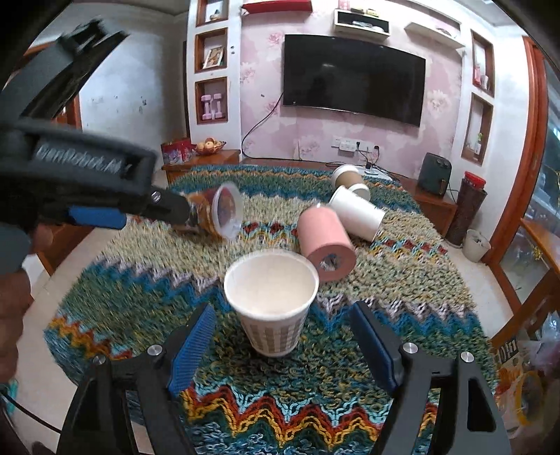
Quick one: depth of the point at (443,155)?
~4.5 feet

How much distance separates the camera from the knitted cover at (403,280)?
~0.9 feet

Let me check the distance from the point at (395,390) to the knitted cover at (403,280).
~0.8 feet

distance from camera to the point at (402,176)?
~5.1 feet

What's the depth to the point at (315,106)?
~4.4 feet

